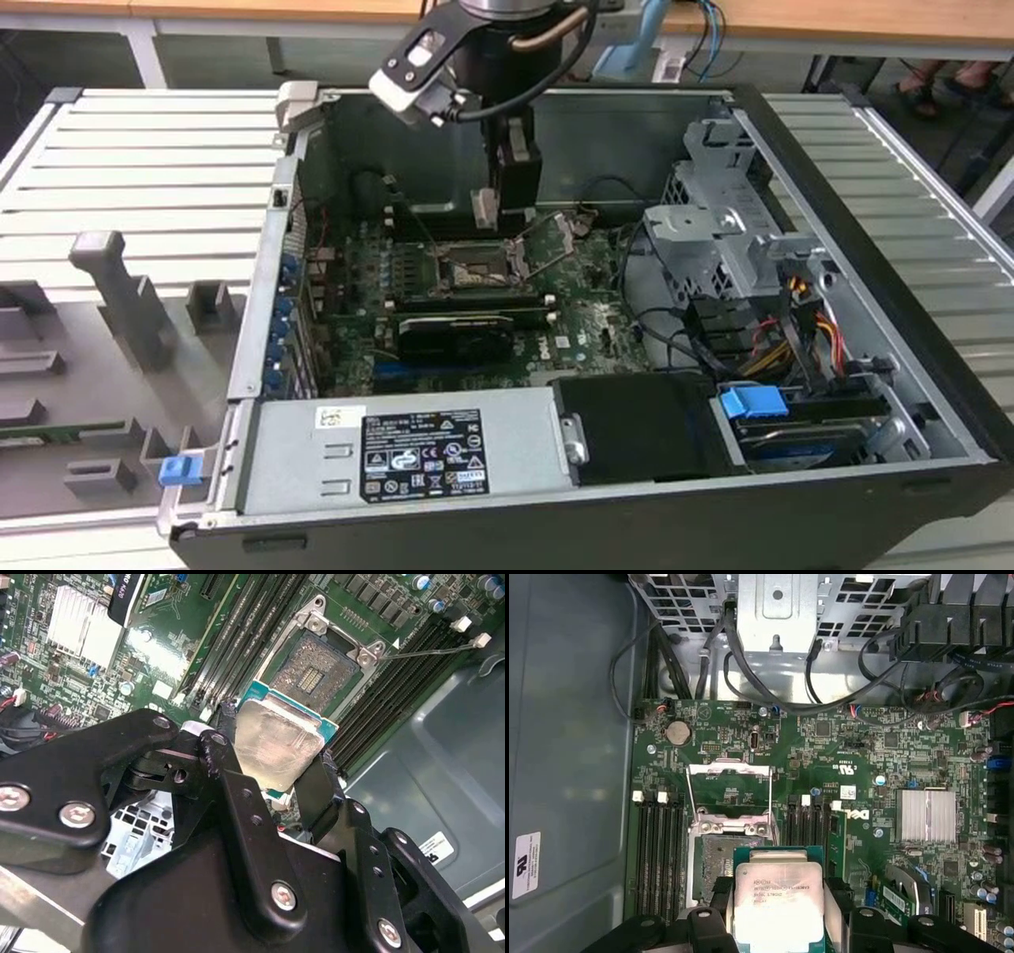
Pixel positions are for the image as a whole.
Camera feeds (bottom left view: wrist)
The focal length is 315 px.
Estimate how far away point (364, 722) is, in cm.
25.9
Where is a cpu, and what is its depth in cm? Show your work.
Pixel: (278, 749)
Edges: (236, 716), (309, 763)
Span in the image = sqrt((309 - 236)^2 + (763 - 716)^2) = 87 px
Actual span ≈ 4.2 cm
Depth = focal length * actual span / span in the image = 315 * 4.2 / 87 = 15.2 cm
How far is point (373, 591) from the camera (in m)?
0.20
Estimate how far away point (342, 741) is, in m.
0.27
